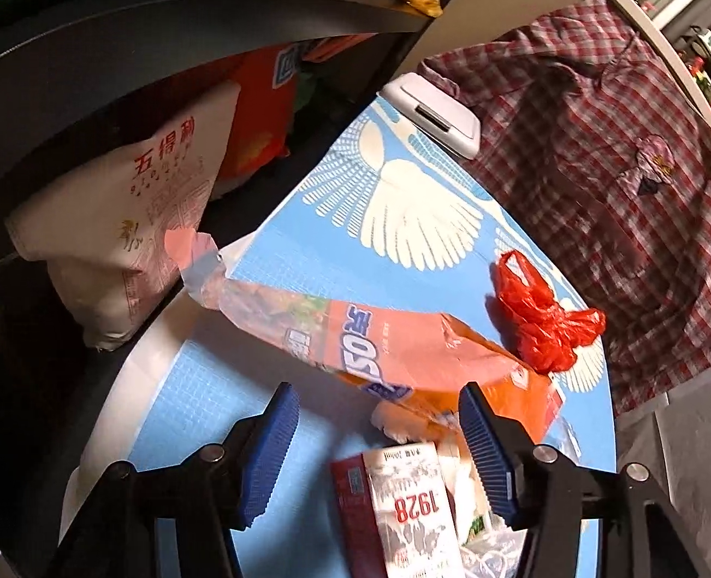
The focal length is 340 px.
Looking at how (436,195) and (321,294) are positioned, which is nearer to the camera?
(321,294)

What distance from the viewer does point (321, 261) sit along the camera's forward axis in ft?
0.756

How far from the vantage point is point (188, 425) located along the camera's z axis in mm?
138

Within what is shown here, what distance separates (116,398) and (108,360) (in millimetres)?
238

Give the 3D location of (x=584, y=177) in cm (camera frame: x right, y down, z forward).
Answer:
(47.7, -24.3, 56.4)

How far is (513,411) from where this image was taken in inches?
6.86

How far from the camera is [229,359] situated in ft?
0.543

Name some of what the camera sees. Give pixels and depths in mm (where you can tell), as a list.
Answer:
- orange wrapper [380, 357]
- big white sack [145, 210]: 236 mm

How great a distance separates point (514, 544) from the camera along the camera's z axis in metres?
0.158

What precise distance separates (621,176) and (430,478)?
2.306ft

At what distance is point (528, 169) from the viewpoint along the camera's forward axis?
656mm

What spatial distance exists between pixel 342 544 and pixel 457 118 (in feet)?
2.040

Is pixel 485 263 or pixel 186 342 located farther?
pixel 485 263

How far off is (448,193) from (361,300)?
0.199m

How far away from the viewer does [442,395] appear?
13.0 cm

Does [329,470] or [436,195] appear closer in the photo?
[329,470]

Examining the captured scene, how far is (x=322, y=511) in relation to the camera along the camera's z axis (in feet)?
0.486

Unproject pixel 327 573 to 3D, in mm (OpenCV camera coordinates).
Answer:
(-18, 148, 129)
